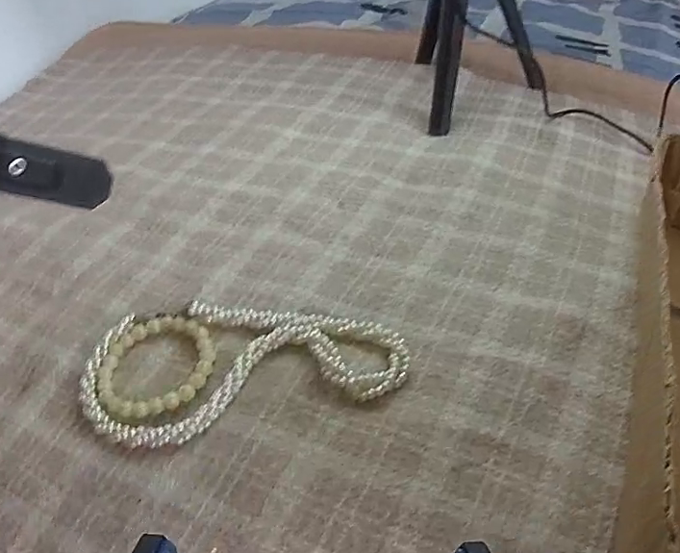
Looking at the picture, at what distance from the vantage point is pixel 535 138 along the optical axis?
0.415m

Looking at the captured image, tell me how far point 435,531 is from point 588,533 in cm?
6.0

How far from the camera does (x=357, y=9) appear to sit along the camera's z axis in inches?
28.80

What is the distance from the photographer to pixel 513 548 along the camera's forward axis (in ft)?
0.634

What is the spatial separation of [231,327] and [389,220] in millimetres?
116

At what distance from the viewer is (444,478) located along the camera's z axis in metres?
0.218

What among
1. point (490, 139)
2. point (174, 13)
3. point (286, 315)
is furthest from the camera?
point (174, 13)

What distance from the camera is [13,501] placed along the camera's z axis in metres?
0.220

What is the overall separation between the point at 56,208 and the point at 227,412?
0.236 m

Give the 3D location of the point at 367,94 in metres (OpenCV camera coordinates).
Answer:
(0.024, -0.153, 0.480)

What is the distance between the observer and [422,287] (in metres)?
0.300

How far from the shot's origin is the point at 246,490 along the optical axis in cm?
21.9

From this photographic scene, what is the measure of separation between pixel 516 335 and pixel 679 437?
0.295ft

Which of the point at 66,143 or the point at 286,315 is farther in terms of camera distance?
the point at 66,143

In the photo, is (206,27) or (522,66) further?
(206,27)

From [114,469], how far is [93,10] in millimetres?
675

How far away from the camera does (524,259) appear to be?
312 millimetres

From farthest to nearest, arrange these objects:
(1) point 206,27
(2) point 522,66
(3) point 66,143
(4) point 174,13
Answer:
(4) point 174,13 → (1) point 206,27 → (2) point 522,66 → (3) point 66,143

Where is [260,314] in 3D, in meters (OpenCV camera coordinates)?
(-0.038, 0.018, 0.285)

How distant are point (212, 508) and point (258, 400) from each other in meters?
0.054

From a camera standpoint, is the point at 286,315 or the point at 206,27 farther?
the point at 206,27

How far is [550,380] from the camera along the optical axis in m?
0.248

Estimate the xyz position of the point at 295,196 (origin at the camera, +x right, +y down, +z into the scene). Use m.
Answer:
(-0.027, -0.050, 0.369)
